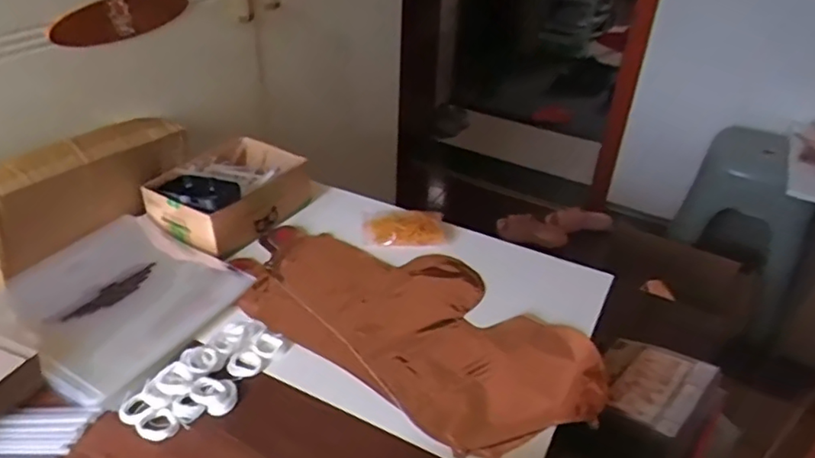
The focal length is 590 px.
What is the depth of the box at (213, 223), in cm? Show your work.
Endpoints: (162, 229), (305, 158)
Real span ≈ 21.5 cm
Span in the image = √((305 − 162)² + (229 − 158)²) = 160 px
Depth = focal length × real span / span in the image = 590 × 21.5 / 160 = 79.3 cm
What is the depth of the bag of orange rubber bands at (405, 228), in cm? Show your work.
Endpoints: (363, 228), (445, 228)
Real span ≈ 10.9 cm
Span in the image = 445 − 363 = 82 px
Depth = focal length × real span / span in the image = 590 × 10.9 / 82 = 78.4 cm
